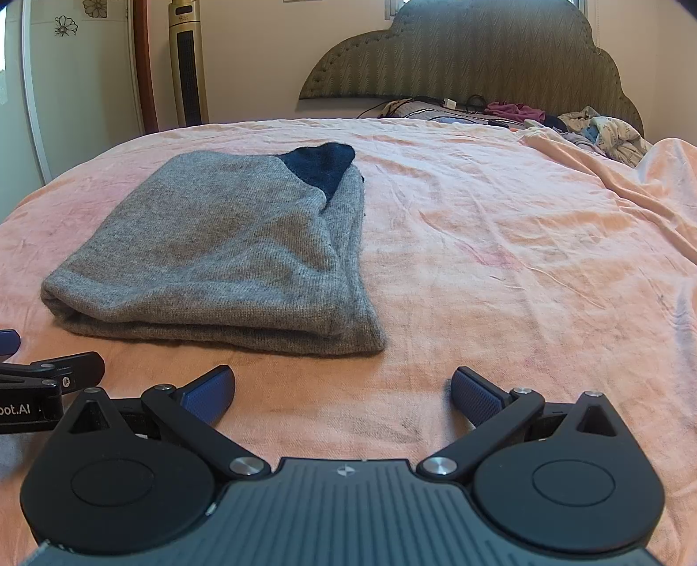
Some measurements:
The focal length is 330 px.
more remote of the surface at (414, 429) and the surface at (535, 367): surface at (535, 367)
more remote of the surface at (104, 404) and the surface at (546, 161): surface at (546, 161)
more remote of the surface at (477, 243) and the surface at (573, 87): surface at (573, 87)
camera range to the surface at (198, 204) (inches): 9
the surface at (477, 243) distance from the surface at (414, 429) (inches): 6
